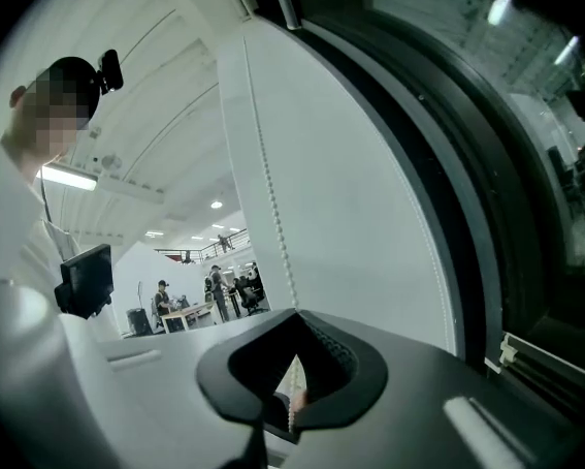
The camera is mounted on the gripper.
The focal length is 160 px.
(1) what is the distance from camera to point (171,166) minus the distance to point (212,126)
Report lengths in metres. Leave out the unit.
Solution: 0.23
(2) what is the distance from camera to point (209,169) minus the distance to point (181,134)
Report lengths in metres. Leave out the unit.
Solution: 0.47
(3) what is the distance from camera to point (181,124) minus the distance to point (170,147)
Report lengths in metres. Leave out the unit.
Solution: -0.17
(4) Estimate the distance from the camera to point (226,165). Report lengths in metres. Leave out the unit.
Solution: 1.68
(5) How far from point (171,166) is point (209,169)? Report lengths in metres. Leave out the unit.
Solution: 0.48
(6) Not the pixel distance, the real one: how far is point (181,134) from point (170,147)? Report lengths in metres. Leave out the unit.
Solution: 0.20
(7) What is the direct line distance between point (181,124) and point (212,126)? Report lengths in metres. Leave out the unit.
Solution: 0.30
